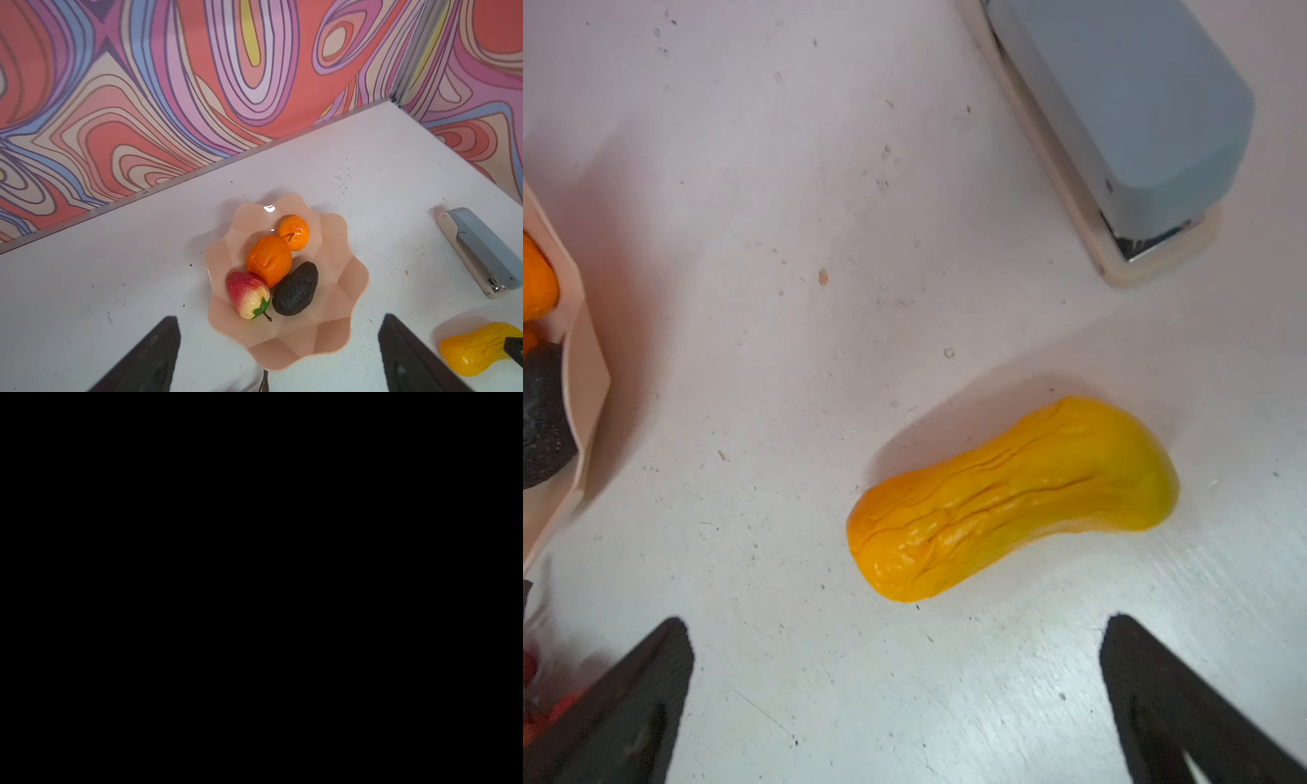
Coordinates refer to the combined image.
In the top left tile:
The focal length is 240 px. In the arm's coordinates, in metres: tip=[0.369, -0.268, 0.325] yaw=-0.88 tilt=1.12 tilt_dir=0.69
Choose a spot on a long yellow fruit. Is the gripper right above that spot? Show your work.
Long yellow fruit: pixel (475, 347)
Going straight down, the gripper lands at: (270, 372)
Gap right in the image ≈ 0.285 m
Gap up in the image ≈ 0.024 m
Image right, in the arm's axes = (cos(yaw), sin(yaw)) = (cos(-0.88), sin(-0.88)) = (0.637, -0.771)
Image up, in the arm's axes = (-sin(yaw), cos(yaw)) = (0.771, 0.637)
Move = gap right × image right + gap up × image up = 0.285 × (0.637, -0.771) + 0.024 × (0.771, 0.637) = (0.200, -0.204) m
New position = tip + move = (0.369, -0.268) + (0.200, -0.204) = (0.569, -0.472) m
Distance to move = √(0.200² + (-0.204)²) = 0.286 m
Lined up (within 0.02 m)? 0.286 ≥ 0.02, so no
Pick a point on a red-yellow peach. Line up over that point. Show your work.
Red-yellow peach: pixel (247, 293)
Going straight down, the gripper lands at: (270, 372)
Gap right in the image ≈ -0.032 m
Gap up in the image ≈ 0.086 m
Image right, in the arm's axes = (cos(yaw), sin(yaw)) = (cos(-0.88), sin(-0.88)) = (0.637, -0.771)
Image up, in the arm's axes = (-sin(yaw), cos(yaw)) = (0.771, 0.637)
Move = gap right × image right + gap up × image up = -0.032 × (0.637, -0.771) + 0.086 × (0.771, 0.637) = (0.046, 0.079) m
New position = tip + move = (0.369, -0.268) + (0.046, 0.079) = (0.415, -0.189) m
Distance to move = √(0.046² + 0.079²) = 0.091 m
Lined up to begin with (within 0.02 m)? 0.091 ≥ 0.02, so no
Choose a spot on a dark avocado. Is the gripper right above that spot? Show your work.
Dark avocado: pixel (295, 289)
Going straight down, the gripper lands at: (270, 372)
Gap right in the image ≈ 0.038 m
Gap up in the image ≈ 0.097 m
Image right, in the arm's axes = (cos(yaw), sin(yaw)) = (cos(-0.88), sin(-0.88)) = (0.637, -0.771)
Image up, in the arm's axes = (-sin(yaw), cos(yaw)) = (0.771, 0.637)
Move = gap right × image right + gap up × image up = 0.038 × (0.637, -0.771) + 0.097 × (0.771, 0.637) = (0.099, 0.032) m
New position = tip + move = (0.369, -0.268) + (0.099, 0.032) = (0.468, -0.236) m
Distance to move = √(0.099² + 0.032²) = 0.104 m
Lined up (within 0.02 m)? 0.104 ≥ 0.02, so no
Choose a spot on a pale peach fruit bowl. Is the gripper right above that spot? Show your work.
Pale peach fruit bowl: pixel (300, 349)
Going straight down, the gripper lands at: (270, 372)
Gap right in the image ≈ 0.042 m
Gap up in the image ≈ 0.025 m
Image right, in the arm's axes = (cos(yaw), sin(yaw)) = (cos(-0.88), sin(-0.88)) = (0.637, -0.771)
Image up, in the arm's axes = (-sin(yaw), cos(yaw)) = (0.771, 0.637)
Move = gap right × image right + gap up × image up = 0.042 × (0.637, -0.771) + 0.025 × (0.771, 0.637) = (0.046, -0.016) m
New position = tip + move = (0.369, -0.268) + (0.046, -0.016) = (0.415, -0.284) m
Distance to move = √(0.046² + (-0.016)²) = 0.049 m
Lined up (within 0.02 m)? 0.049 ≥ 0.02, so no
